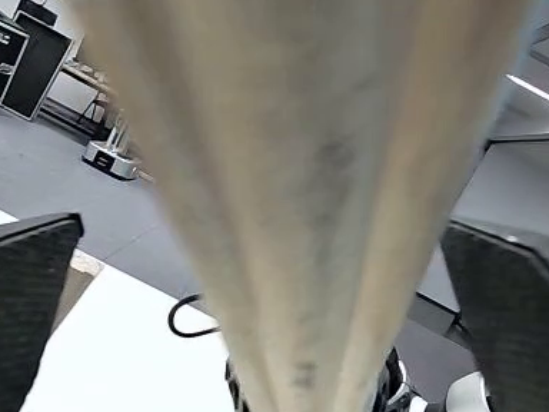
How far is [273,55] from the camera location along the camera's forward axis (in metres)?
0.06

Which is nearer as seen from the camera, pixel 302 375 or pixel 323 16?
pixel 323 16

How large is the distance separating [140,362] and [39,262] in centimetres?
51.0

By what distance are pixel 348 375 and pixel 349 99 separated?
3.51 inches

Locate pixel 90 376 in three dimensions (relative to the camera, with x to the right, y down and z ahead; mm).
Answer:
(-202, 187, 470)

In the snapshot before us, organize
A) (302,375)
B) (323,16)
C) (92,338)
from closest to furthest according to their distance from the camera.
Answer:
(323,16) < (302,375) < (92,338)

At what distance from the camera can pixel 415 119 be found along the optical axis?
0.228 ft

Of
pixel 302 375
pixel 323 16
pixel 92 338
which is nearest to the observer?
pixel 323 16

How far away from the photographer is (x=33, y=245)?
7.6 centimetres

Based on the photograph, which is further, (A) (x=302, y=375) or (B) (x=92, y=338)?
(B) (x=92, y=338)

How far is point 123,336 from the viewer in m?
0.56

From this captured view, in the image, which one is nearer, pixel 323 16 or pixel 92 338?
pixel 323 16

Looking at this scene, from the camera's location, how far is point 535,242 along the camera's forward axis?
0.07 m

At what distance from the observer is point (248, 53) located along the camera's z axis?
0.06 metres

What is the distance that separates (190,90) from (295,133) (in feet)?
0.06

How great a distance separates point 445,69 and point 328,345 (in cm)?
7.4

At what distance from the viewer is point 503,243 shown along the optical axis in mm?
67

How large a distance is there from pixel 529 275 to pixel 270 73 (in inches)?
1.82

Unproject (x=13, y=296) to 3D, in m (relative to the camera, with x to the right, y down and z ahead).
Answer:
(-0.043, 0.015, 0.069)

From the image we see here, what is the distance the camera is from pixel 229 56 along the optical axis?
6.2 cm

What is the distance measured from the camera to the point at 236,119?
0.07 metres

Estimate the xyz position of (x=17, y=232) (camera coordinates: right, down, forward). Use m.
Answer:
(-0.044, 0.005, 0.073)
